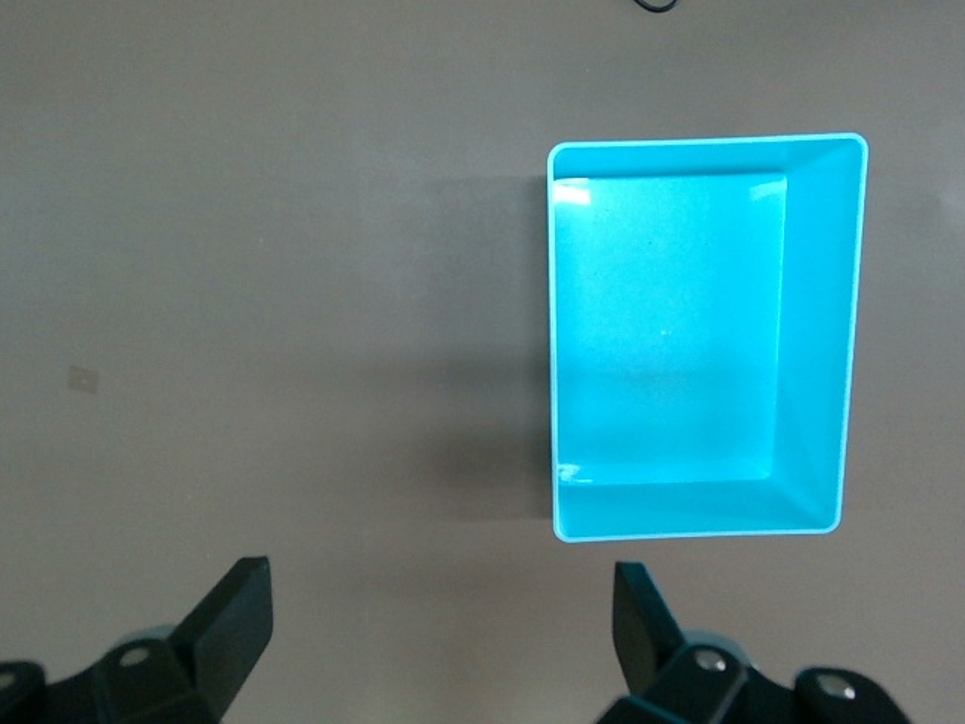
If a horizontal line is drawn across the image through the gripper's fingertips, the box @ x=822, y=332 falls above it.
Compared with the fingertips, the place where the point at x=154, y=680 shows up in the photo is lower.
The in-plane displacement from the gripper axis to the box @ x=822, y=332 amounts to 29cm to the right and 5cm up.
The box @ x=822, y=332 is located 44cm from the end effector's fingertips.
